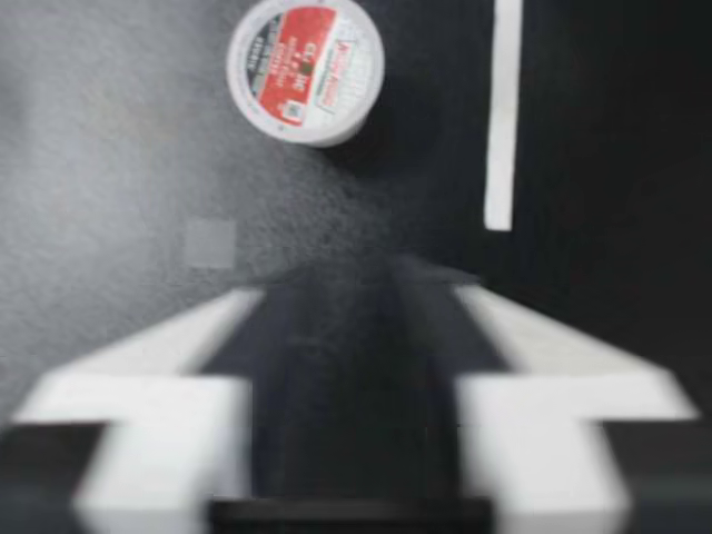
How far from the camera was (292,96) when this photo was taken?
226 mm

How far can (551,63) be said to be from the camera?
0.255 meters

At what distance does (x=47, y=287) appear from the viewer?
0.268m

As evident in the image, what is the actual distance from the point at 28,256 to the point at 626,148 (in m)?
0.225

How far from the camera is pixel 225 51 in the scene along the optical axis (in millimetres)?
265

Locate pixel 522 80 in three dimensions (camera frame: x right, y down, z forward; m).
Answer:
(0.061, -0.071, 0.255)

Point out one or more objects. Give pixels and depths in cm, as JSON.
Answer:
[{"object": "capsule", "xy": [306, 69], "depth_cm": 22.7}]

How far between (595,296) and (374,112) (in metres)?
0.104

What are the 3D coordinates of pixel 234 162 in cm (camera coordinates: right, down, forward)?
(-4.4, -4.2, 26.4)

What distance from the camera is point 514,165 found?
255mm

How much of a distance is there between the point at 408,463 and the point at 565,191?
0.113 meters

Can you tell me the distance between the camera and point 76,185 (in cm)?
26.8

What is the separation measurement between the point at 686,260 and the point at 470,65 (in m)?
0.104

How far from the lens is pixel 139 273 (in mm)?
265

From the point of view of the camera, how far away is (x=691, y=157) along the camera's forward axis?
0.250m
